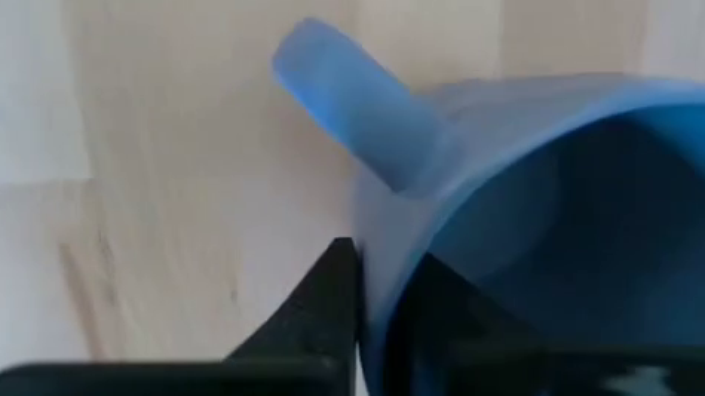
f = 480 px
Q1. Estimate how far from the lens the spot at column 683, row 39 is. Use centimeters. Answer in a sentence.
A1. Along the camera's viewing axis, the spot at column 683, row 39 is 16.3 centimetres out.

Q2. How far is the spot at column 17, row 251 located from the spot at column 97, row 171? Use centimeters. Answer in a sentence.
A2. The straight-line distance between the spot at column 17, row 251 and the spot at column 97, row 171 is 4.6 centimetres.

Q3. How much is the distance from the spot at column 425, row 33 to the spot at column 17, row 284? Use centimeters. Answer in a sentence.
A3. The estimated distance from the spot at column 17, row 284 to the spot at column 425, row 33 is 17.3 centimetres.

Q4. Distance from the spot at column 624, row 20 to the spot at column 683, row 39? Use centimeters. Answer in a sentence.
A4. As the crow flies, the spot at column 683, row 39 to the spot at column 624, row 20 is 2.1 centimetres.

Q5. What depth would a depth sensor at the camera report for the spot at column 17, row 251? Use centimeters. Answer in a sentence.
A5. The distance from the camera to the spot at column 17, row 251 is 16.8 centimetres.

